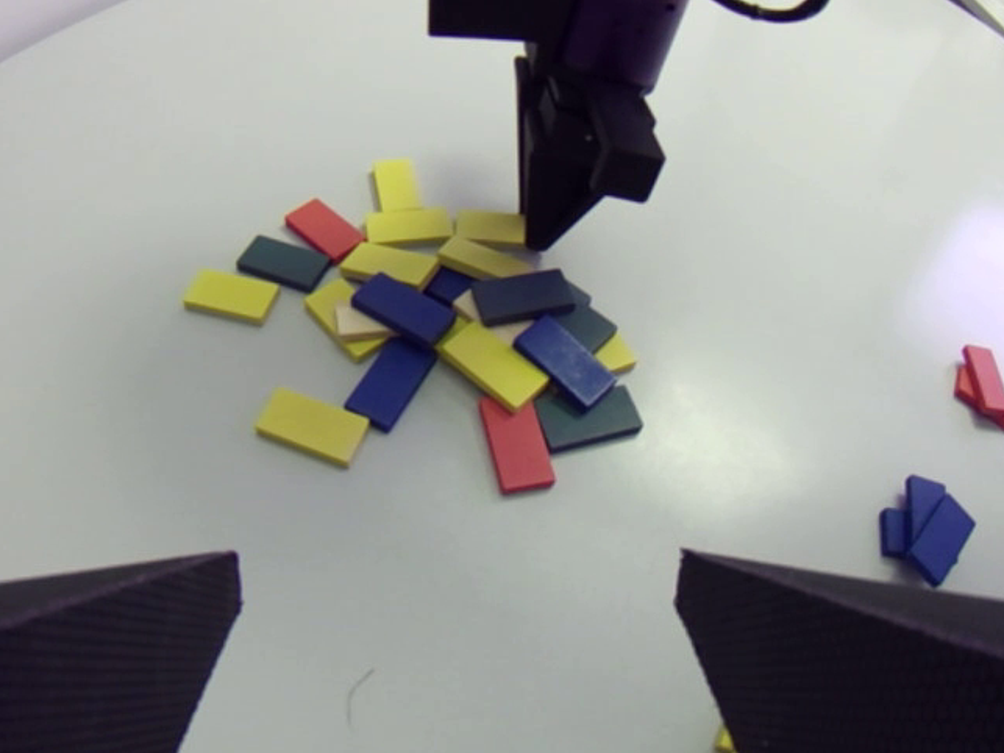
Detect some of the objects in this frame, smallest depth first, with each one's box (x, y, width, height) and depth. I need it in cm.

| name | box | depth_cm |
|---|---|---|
| blue block | [907, 495, 69, 91] | 24.5 |
| yellow block | [255, 387, 113, 80] | 27.7 |
| red block | [479, 397, 77, 98] | 27.9 |
| blue block | [514, 316, 101, 95] | 28.9 |
| yellow block | [437, 320, 111, 91] | 29.3 |
| blue block | [345, 339, 92, 94] | 29.5 |
| blue block | [351, 273, 105, 75] | 29.8 |
| blue block | [472, 270, 104, 55] | 30.6 |
| yellow block | [184, 270, 95, 55] | 31.4 |
| yellow block | [339, 241, 98, 48] | 31.8 |
| yellow block | [437, 234, 95, 44] | 32.6 |
| red block | [284, 198, 80, 66] | 34.2 |
| yellow block | [365, 208, 86, 37] | 34.3 |
| yellow block | [454, 211, 72, 37] | 34.7 |
| yellow block | [372, 159, 50, 53] | 36.3 |

